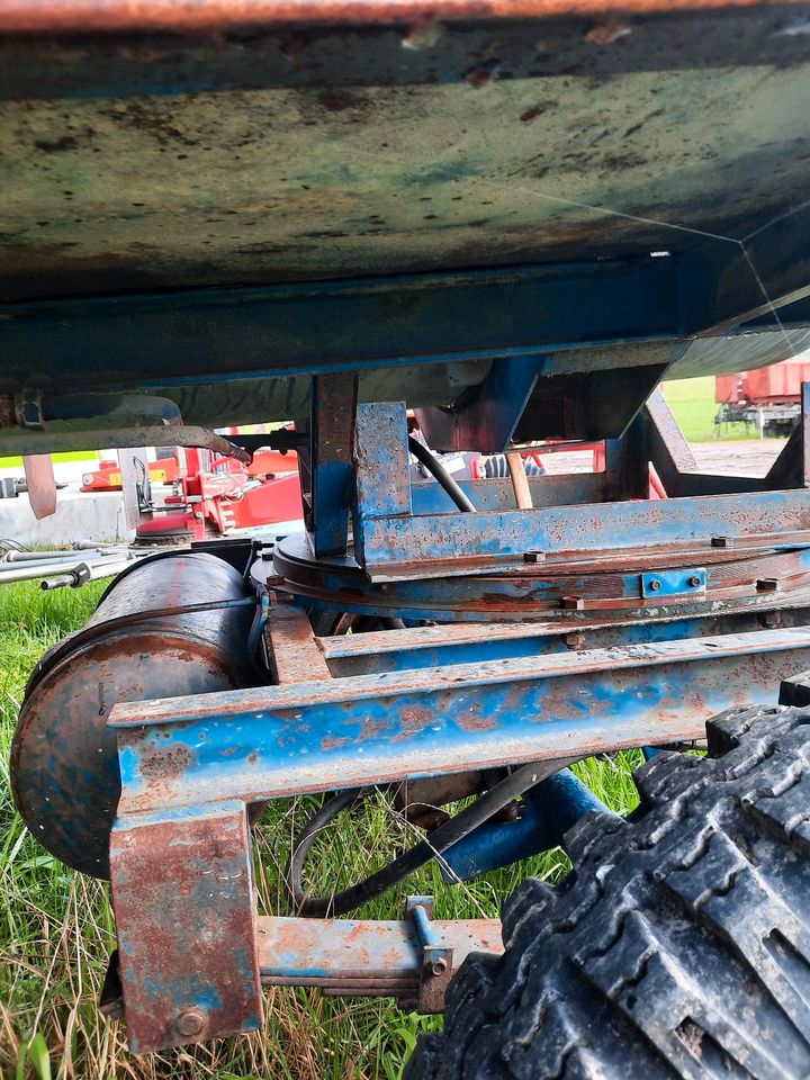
How far is the black hose at (411, 855) located from the metal pipe at (527, 829)?
The distance is about 0.17 metres.
How far is the blue painted frame leg at (185, 924) located from the rusty cylindrical drum at (110, 676)?
The distance is about 0.48 metres.
0.5 metres of clearance, enough for the rusty cylindrical drum at (110, 676)? (yes/no)
Yes
